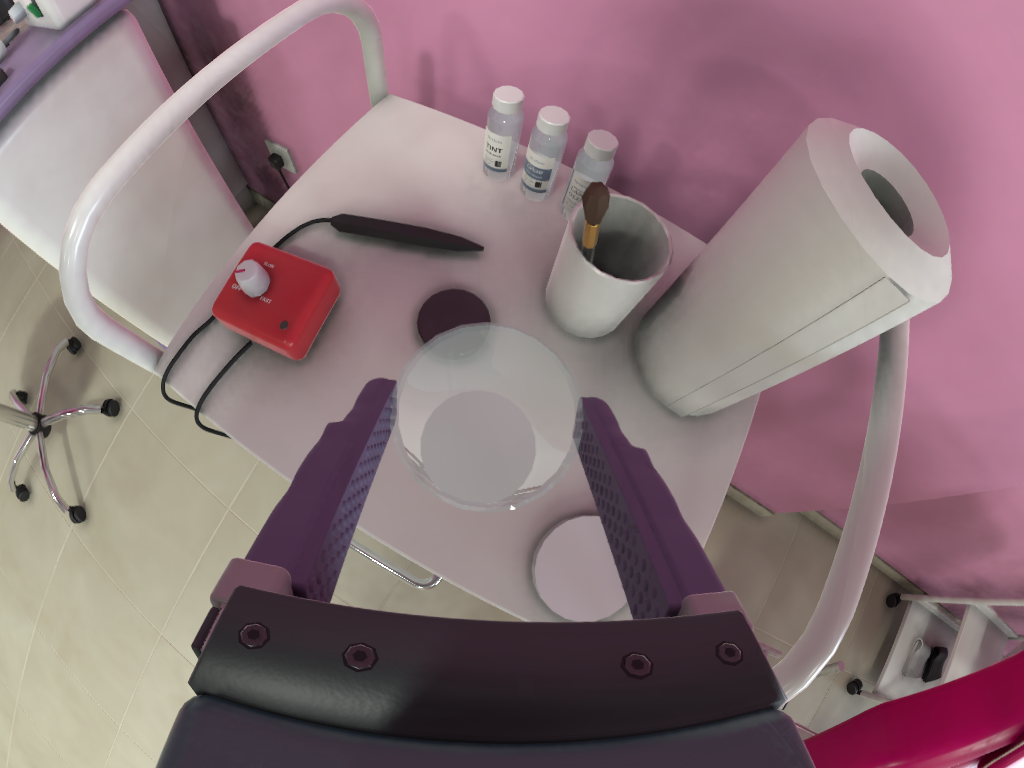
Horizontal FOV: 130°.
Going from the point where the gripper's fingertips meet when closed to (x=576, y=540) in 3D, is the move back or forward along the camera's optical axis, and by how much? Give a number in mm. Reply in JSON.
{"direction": "forward", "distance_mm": 130}

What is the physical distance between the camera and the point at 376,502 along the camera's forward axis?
11.92 inches

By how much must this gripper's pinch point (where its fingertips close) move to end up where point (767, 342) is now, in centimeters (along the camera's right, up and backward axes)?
(14.5, 3.1, -4.5)

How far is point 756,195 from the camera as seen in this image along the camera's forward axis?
0.191 m

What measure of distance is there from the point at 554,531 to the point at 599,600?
6.0 cm

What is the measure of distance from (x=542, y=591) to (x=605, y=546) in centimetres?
5.4

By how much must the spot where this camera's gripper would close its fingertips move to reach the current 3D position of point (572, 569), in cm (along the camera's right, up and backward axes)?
(5.1, -11.9, -12.4)

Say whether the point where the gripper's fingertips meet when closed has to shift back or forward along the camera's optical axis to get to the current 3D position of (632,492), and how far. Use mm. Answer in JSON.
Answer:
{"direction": "back", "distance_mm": 57}

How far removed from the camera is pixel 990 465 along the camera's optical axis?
0.396m

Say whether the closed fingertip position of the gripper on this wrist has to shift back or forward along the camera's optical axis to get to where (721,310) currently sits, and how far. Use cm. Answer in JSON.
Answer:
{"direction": "forward", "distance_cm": 6.3}

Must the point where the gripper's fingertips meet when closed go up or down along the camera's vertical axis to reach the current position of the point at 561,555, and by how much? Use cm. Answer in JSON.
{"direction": "down", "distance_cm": 10.8}

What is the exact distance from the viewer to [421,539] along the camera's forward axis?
29.9 centimetres

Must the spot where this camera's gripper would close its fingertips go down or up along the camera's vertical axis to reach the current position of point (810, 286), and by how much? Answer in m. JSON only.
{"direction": "up", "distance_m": 0.052}

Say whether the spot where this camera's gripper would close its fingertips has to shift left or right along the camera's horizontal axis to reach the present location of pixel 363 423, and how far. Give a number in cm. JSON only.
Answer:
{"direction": "left", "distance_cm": 3.4}

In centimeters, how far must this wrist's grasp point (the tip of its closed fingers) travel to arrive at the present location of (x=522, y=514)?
16.8

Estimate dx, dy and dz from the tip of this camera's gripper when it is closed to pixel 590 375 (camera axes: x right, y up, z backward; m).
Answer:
(0.070, 0.016, -0.179)

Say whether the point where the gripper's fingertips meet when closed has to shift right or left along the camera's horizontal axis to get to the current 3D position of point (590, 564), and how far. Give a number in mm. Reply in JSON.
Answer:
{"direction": "right", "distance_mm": 64}

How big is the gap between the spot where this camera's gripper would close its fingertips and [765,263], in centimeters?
14.7

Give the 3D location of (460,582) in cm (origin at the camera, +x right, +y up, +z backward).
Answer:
(-3.6, -13.9, -29.4)

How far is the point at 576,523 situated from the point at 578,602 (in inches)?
2.23
